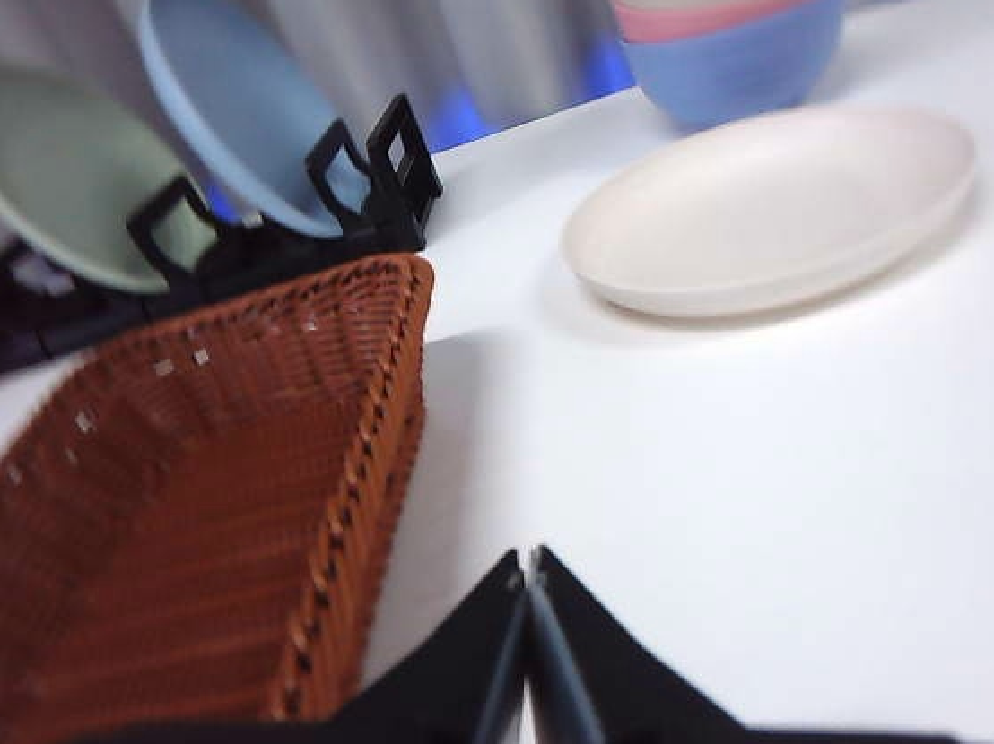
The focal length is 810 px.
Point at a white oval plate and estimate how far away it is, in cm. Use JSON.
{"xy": [776, 205], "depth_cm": 44.4}
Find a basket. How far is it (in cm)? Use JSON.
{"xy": [174, 506], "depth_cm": 39.3}
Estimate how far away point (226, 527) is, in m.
0.365
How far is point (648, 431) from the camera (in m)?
0.327
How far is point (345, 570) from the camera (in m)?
0.249
